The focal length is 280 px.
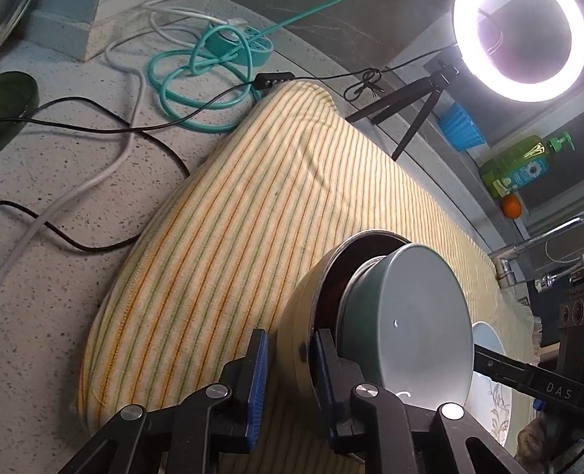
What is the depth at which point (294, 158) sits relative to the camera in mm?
266

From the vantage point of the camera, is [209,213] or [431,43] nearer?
[209,213]

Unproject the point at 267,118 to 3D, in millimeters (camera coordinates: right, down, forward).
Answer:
(-24, -120, 265)

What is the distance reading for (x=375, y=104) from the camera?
412 mm

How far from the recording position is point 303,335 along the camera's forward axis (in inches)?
4.54

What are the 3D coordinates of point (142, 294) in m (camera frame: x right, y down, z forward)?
(-0.085, 0.031, 0.142)

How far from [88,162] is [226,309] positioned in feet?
0.548

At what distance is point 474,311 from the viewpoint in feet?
1.180

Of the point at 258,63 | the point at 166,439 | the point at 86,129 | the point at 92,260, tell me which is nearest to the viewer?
the point at 166,439

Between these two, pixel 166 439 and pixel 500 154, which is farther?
pixel 500 154

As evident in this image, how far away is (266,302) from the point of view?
18.8cm

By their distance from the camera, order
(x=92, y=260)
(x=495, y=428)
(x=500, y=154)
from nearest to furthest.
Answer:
1. (x=92, y=260)
2. (x=495, y=428)
3. (x=500, y=154)

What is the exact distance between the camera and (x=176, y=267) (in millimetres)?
161

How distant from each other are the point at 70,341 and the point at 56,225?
0.082 metres

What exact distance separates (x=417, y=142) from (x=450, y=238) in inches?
8.83

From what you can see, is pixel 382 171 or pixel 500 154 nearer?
pixel 382 171

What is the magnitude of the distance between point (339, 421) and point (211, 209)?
162mm

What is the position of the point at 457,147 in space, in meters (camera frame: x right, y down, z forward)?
(0.355, -0.203, 0.514)

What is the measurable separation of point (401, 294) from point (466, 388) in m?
0.091

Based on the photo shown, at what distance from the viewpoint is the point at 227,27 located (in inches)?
10.01

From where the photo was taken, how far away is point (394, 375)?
110 mm

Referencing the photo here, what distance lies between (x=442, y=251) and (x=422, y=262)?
10.57 inches

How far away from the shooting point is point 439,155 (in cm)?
52.9
